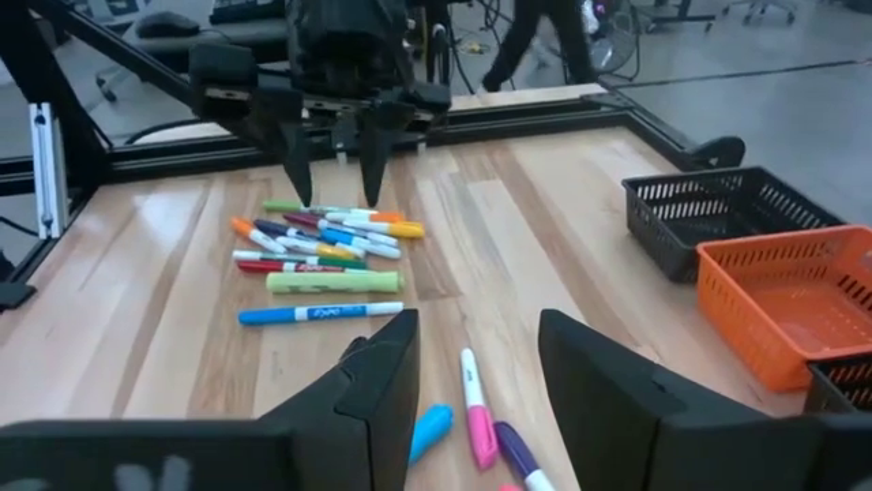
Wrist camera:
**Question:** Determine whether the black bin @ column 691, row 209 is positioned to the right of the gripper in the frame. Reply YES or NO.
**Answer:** YES

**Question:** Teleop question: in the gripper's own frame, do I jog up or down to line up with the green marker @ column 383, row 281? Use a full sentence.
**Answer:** In the gripper frame, the vertical direction toward the green marker @ column 383, row 281 is down.

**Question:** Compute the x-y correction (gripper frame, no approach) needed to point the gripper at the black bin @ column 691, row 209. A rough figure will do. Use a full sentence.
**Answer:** To line the gripper up with the black bin @ column 691, row 209 in its own frame, it should move 10 in right and 3 in down.

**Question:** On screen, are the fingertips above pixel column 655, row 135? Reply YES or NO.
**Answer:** NO.

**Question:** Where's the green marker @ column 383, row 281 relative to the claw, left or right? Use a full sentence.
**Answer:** Relative to the end effector, the green marker @ column 383, row 281 falls on the left.

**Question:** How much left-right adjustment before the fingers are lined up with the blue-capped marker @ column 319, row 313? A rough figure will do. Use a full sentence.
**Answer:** The sideways correction needed to align the end effector with the blue-capped marker @ column 319, row 313 is 4 in left.

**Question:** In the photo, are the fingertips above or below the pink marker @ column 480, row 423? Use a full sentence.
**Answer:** In the photo, the fingertips are above the pink marker @ column 480, row 423.

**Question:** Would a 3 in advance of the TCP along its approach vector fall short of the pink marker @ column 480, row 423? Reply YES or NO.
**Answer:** YES

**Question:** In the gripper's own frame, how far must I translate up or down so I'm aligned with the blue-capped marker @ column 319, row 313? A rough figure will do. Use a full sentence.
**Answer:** The TCP, moving up or down in the gripper's own frame to center on the blue-capped marker @ column 319, row 313, needs to go 5 in down.

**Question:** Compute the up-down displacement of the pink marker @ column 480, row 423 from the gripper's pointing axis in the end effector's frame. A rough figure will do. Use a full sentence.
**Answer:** The TCP, moving up or down in the tool frame to center on the pink marker @ column 480, row 423, needs to go 6 in down.

